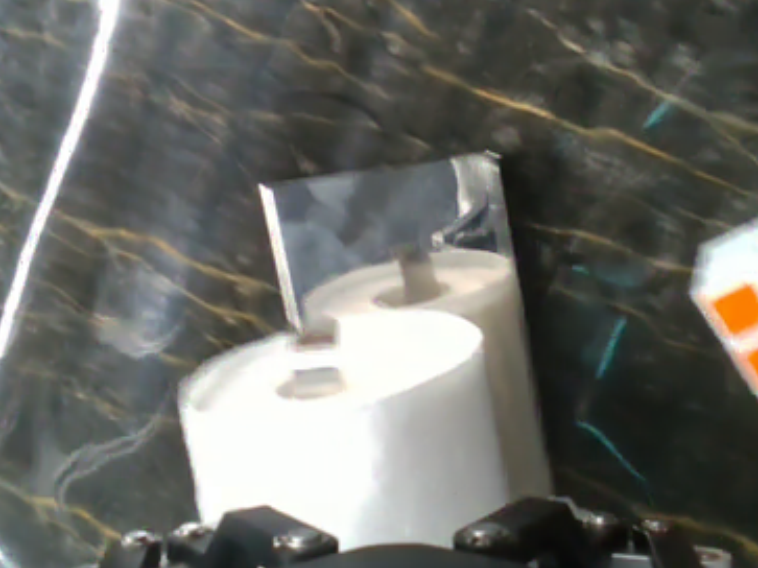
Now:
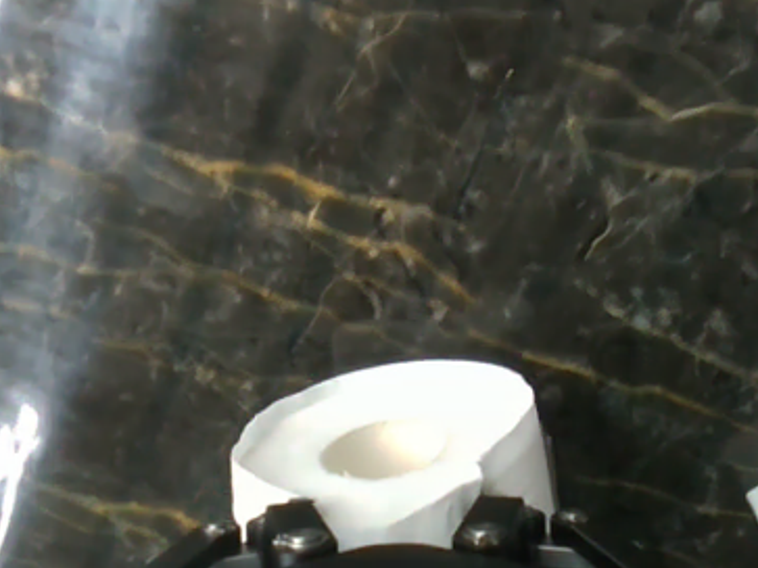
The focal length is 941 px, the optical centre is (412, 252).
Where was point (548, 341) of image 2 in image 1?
[501, 77]
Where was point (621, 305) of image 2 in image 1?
[578, 39]
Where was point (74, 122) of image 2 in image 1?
out of view
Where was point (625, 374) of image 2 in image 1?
[581, 118]
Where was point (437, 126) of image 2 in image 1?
out of view
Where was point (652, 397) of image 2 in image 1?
[608, 142]
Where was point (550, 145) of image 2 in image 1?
out of view
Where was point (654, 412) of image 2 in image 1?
[609, 159]
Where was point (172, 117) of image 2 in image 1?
out of view
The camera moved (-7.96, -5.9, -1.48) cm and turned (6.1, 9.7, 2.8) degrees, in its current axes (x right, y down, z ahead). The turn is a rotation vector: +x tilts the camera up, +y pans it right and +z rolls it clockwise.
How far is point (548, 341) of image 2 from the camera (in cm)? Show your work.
Same point in image 1: (501, 77)
Lens distortion: small
Corrected for the turn = (501, 77) rotated by (-6.1, -9.7, -2.8) degrees = (335, 179)
Disparity in x = 335 - 548 = -213 px
Pixels from centre = 335 - 412 = -77 px
Depth = (focal length * move right - pixels from centre * move ahead) / disparity = (941 * (-7.96) - (-77) * (-1.48)) / (-213) = (-7490.36 - 113.96) / (-213) = -7604.32 / (-213) = 35.7 cm
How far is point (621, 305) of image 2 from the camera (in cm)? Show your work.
Same point in image 1: (578, 39)
Lens distortion: small
Corrected for the turn = (578, 39) rotated by (-6.1, -9.7, -2.8) degrees = (408, 141)
Disparity in x = 408 - 621 = -213 px
Pixels from centre = 408 - 412 = -4 px
Depth = (focal length * move right - pixels from centre * move ahead) / disparity = (941 * (-7.96) - (-4) * (-1.48)) / (-213) = (-7490.36 - 5.92) / (-213) = -7496.28 / (-213) = 35.2 cm
